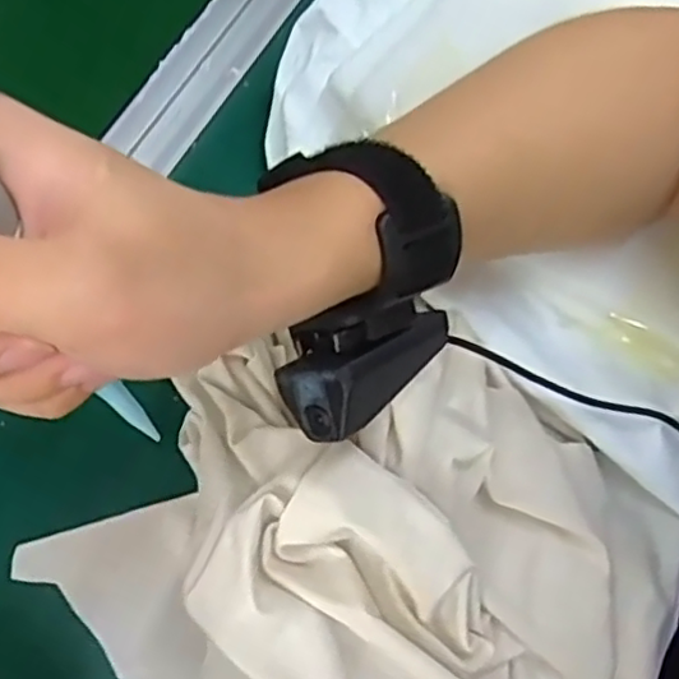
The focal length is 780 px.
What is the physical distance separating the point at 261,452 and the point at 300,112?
6.55 inches

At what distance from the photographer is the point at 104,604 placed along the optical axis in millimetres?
323

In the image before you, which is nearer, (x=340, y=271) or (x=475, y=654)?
(x=340, y=271)

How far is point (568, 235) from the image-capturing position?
1.058 feet

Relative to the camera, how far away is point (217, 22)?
0.421m

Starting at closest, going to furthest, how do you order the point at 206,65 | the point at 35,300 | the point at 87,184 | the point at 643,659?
the point at 35,300 → the point at 87,184 → the point at 643,659 → the point at 206,65

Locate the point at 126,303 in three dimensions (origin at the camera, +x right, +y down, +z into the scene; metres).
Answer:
(-0.047, -0.008, 0.165)

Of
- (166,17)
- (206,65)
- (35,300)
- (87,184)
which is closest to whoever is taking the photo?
(35,300)

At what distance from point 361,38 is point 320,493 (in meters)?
0.217

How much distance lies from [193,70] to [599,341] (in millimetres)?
248

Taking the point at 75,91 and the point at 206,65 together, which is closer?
the point at 206,65

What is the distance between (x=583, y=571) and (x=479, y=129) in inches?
7.17

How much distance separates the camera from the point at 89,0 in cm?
82.7

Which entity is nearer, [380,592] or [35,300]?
[35,300]

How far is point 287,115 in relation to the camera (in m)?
0.375

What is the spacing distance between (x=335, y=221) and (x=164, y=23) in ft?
2.408

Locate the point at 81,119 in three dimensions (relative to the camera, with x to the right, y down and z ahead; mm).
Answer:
(-307, -259, 893)

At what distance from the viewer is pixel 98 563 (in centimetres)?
32.9

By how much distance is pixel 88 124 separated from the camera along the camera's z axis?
0.904m

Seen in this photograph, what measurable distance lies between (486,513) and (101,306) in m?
0.221

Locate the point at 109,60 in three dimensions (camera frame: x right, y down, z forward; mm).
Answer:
(-264, -316, 865)

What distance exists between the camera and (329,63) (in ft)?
1.222

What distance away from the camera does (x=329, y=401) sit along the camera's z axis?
0.847 ft
